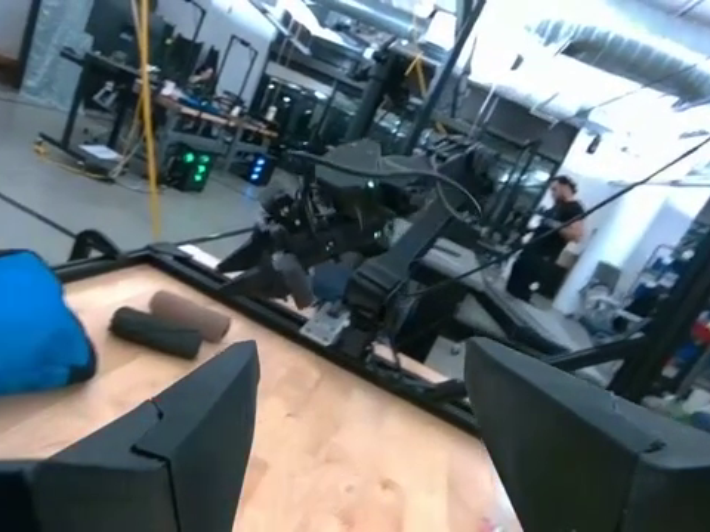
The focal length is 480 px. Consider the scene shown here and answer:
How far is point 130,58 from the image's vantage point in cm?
399.1

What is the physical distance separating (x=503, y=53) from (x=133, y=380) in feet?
17.78

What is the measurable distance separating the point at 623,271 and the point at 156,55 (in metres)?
5.26

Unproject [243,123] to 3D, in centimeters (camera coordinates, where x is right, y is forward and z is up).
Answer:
(-130.9, 550.5, 166.2)

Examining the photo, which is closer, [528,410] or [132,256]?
[528,410]

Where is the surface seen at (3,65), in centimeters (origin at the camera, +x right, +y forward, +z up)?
(-417.7, 535.5, 238.7)

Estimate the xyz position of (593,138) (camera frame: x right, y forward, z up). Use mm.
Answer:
(2489, 5203, 1340)

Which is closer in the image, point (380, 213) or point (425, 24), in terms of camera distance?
point (380, 213)

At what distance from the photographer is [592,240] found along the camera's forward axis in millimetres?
5141

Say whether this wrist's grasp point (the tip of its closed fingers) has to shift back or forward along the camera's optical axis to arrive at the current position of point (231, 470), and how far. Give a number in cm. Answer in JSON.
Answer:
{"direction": "back", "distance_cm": 2.8}

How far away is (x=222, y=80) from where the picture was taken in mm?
5545

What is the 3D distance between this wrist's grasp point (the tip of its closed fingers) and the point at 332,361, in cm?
65.1

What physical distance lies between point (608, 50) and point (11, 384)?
503.1 cm

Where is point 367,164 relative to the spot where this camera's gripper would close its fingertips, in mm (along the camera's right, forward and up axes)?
(11, 412, 130)

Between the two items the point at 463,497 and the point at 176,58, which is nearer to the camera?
the point at 463,497

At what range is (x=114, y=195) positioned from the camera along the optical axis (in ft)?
12.58

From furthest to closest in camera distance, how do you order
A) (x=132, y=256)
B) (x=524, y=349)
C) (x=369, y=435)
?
(x=524, y=349)
(x=132, y=256)
(x=369, y=435)

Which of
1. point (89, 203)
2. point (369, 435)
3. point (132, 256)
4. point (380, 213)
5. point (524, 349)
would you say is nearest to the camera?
point (380, 213)

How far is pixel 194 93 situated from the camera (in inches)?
203.15

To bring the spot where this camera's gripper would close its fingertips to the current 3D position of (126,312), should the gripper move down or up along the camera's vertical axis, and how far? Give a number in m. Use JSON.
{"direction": "down", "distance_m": 0.035}

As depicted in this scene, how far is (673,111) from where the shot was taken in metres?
5.02

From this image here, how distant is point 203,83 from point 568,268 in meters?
4.49

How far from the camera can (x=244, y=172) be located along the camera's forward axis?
6.05 metres

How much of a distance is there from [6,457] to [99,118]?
17.470 ft

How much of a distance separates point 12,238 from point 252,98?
3833 mm

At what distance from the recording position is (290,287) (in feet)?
1.73

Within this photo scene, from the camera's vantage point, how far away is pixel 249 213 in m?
5.24
